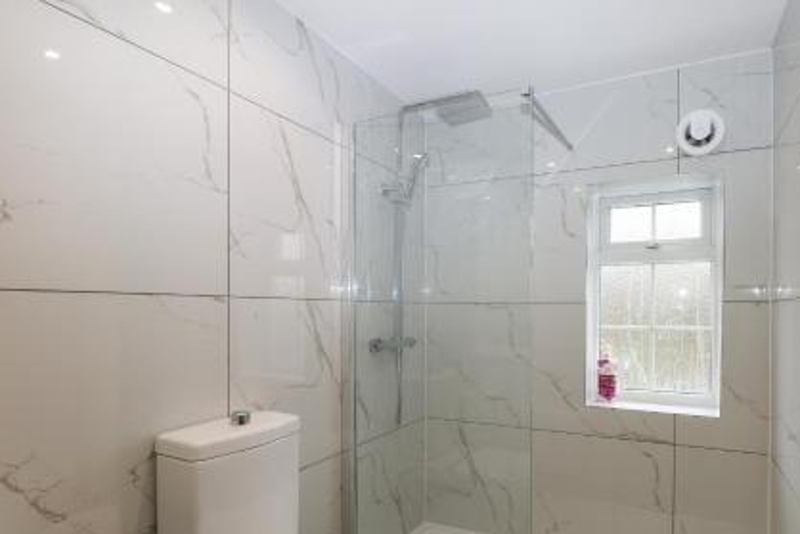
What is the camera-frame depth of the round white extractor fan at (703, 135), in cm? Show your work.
Edge pixels: (676, 131), (724, 131)
Physical span parallel to the image plane ≈ 20.6 cm
Span in the image = 724 − 676 = 48 px
Focal length ≈ 450 px
Distance from the camera = focal length × physical span / span in the image = 450 × 20.6 / 48 = 193.1 cm
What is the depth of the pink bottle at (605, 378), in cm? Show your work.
Edge pixels: (607, 355), (606, 401)
Physical span parallel to the image plane ≈ 22.6 cm
Span in the image = √((607 − 606)² + (401 − 355)²) = 46 px
Distance from the camera = focal length × physical span / span in the image = 450 × 22.6 / 46 = 221.1 cm
